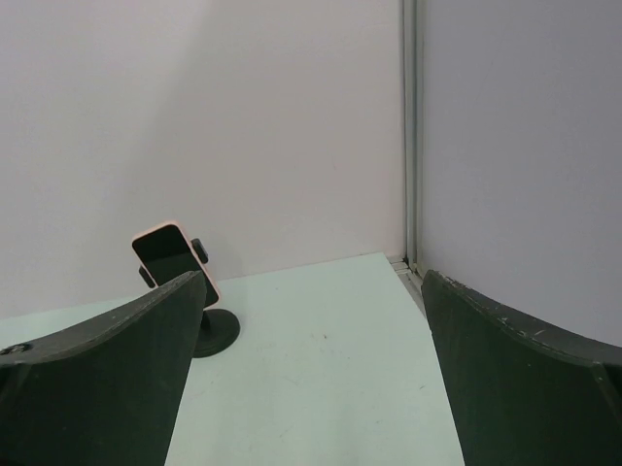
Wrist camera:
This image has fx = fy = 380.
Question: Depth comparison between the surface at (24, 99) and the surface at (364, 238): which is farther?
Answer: The surface at (364, 238), it's more distant.

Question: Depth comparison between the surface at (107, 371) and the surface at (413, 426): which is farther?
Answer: The surface at (413, 426), it's more distant.

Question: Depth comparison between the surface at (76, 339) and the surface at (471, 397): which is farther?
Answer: The surface at (471, 397), it's more distant.

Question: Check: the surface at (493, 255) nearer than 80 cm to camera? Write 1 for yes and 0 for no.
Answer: 1

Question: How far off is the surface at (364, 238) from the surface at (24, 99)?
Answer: I'd say 66.3 cm.

